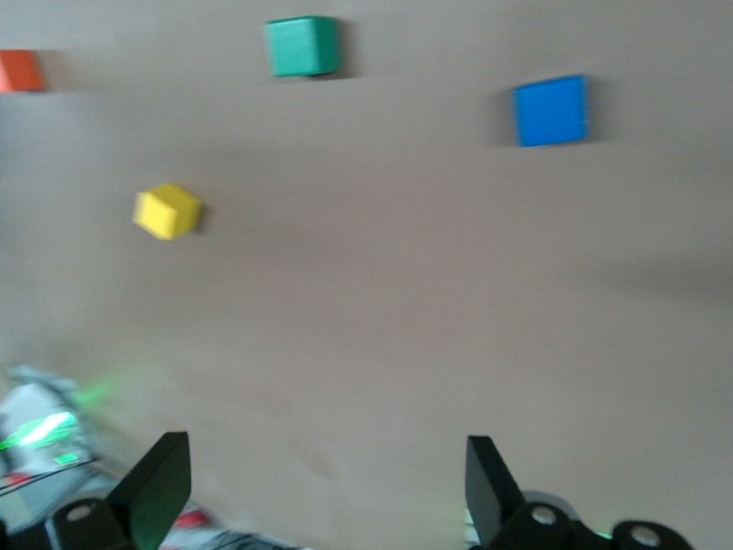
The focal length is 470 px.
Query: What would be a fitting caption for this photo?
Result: A robot gripper's black fingers face red, teal, yellow and blue blocks scattered on a plain surface.
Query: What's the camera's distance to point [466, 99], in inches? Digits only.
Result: 17.6
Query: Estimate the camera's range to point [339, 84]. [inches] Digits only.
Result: 19.3
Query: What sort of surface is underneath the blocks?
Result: The blocks are on a plain greyish-beige surface.
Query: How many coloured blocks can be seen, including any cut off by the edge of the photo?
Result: Four blocks
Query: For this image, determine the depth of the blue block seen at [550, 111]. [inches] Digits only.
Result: 15.1
